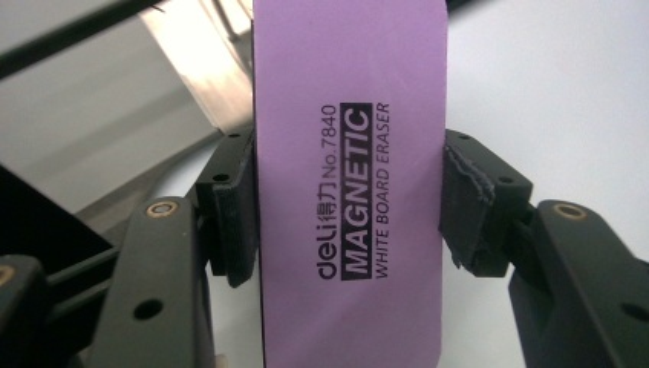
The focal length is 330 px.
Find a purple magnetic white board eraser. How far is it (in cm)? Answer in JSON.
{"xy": [349, 54], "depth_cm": 9.2}
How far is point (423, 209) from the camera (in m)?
0.100
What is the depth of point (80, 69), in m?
1.218
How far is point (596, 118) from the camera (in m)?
0.367
